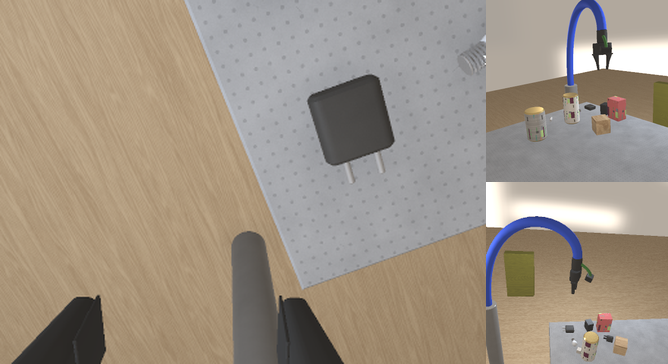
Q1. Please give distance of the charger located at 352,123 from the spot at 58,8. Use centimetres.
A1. 94.4

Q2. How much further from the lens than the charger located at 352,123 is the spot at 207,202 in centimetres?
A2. 89.3

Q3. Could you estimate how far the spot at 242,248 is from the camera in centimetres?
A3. 109.7

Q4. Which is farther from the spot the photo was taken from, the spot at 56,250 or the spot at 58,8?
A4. spot at 56,250

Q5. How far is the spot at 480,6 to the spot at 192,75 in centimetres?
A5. 84.8

